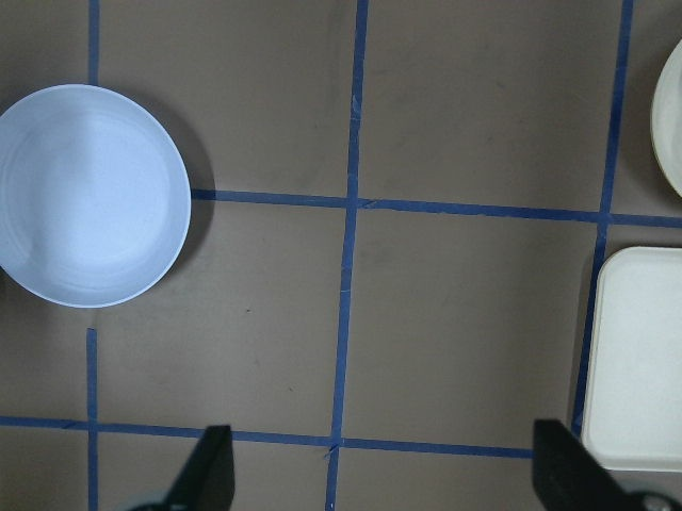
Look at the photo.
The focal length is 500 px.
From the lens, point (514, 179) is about 466 mm away.
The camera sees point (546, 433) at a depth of 137 mm.
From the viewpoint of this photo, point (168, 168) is 460 mm away.
